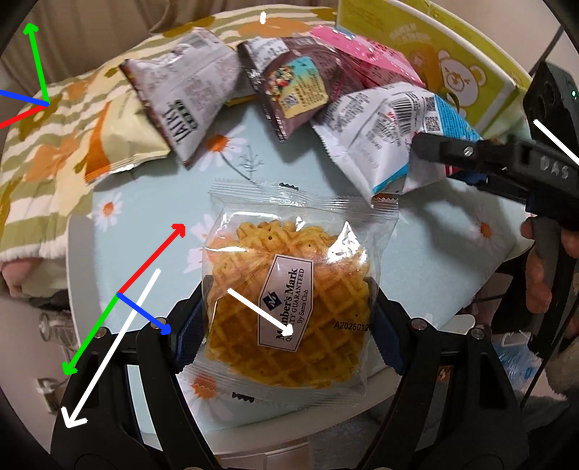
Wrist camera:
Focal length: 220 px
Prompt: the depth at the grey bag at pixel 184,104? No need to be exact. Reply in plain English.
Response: Relative to the camera, the grey bag at pixel 184,104 sits at a depth of 0.14 meters.

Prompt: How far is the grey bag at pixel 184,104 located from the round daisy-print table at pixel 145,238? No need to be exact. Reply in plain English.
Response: The grey bag at pixel 184,104 and the round daisy-print table at pixel 145,238 are 0.11 meters apart.

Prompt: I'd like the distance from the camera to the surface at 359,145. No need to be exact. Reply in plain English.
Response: Along the camera's viewing axis, the surface at 359,145 is 0.14 meters out.

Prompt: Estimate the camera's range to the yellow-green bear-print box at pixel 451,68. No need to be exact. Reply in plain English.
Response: Measured from the camera, the yellow-green bear-print box at pixel 451,68 is 0.15 meters away.

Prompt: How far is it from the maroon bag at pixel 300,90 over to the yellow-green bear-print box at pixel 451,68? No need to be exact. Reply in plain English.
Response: The actual distance between the maroon bag at pixel 300,90 and the yellow-green bear-print box at pixel 451,68 is close to 0.18 meters.

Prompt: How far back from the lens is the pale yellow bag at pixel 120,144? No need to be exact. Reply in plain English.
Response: The z-distance from the camera to the pale yellow bag at pixel 120,144 is 0.15 meters.

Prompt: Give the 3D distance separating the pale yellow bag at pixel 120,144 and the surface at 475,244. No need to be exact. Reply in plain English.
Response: The estimated distance from the surface at 475,244 to the pale yellow bag at pixel 120,144 is 0.34 meters.

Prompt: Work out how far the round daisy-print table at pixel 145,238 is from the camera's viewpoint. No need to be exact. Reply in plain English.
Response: The round daisy-print table at pixel 145,238 appears at a camera distance of 0.16 meters.

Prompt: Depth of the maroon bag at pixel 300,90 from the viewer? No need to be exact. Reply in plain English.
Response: The maroon bag at pixel 300,90 appears at a camera distance of 0.15 meters.

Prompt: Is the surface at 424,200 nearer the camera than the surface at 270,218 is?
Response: No

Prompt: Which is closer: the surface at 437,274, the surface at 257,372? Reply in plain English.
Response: Comparing the surface at 437,274 with the surface at 257,372, the nearer to the camera is the surface at 257,372.

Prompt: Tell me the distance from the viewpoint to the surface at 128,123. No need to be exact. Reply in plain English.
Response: From the lens, the surface at 128,123 is about 0.14 meters away.

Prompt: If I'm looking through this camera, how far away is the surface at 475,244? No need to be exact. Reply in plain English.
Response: The estimated depth of the surface at 475,244 from the camera is 0.16 meters.

